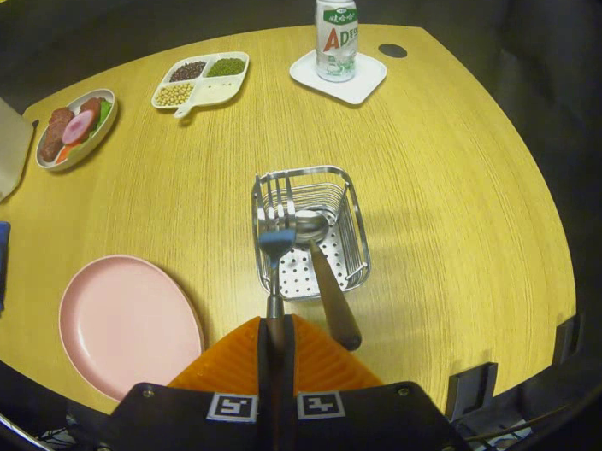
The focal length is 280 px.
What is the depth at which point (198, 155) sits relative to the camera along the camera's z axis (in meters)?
0.331

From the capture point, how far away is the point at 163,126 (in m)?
0.356

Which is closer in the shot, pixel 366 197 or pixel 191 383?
pixel 191 383

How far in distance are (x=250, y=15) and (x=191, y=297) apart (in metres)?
0.603

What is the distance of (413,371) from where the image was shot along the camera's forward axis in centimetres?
21.7

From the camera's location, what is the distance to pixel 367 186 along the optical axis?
304 mm

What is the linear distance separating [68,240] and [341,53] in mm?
492

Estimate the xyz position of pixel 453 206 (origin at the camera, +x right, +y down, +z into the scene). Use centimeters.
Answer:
(18.1, -2.2, 28.9)

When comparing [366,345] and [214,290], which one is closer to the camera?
[366,345]

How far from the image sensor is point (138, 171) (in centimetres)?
32.5

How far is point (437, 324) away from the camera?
23.7 cm

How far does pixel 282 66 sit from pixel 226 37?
21.4cm

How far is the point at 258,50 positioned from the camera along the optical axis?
1.383 ft

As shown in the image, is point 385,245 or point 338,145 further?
point 338,145

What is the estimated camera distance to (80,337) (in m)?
0.228

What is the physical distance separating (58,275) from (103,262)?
4.66 inches

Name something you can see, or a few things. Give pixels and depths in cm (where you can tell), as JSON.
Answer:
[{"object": "wire cutlery holder", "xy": [352, 212]}, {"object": "spoon", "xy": [328, 289]}, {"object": "bottle", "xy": [337, 29], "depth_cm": 26.6}, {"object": "white coaster", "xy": [361, 89], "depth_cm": 35.5}, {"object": "divided tray", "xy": [202, 80], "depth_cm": 36.8}, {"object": "fork", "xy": [274, 293]}]

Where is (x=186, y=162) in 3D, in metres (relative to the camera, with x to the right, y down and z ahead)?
(-0.148, -0.092, 0.328)
